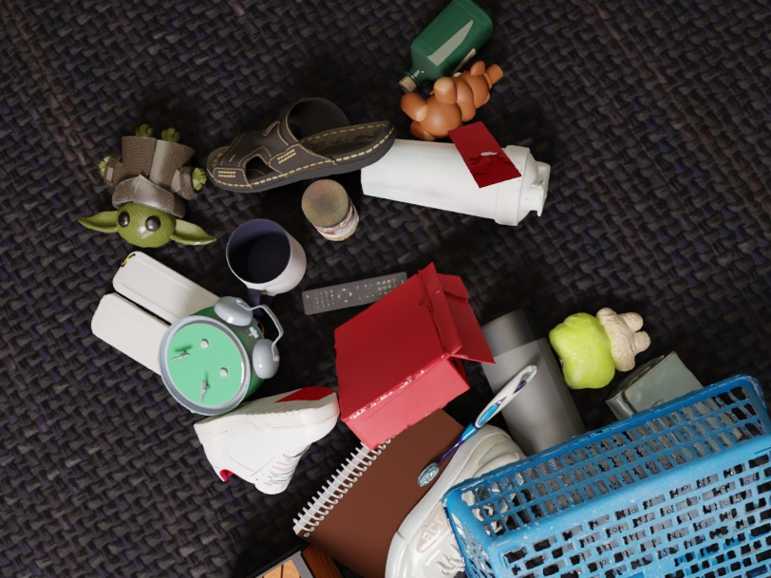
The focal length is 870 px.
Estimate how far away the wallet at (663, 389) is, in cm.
101.3
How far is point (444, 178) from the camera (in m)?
1.007
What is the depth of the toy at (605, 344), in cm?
103.3
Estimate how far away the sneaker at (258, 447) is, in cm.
100.1
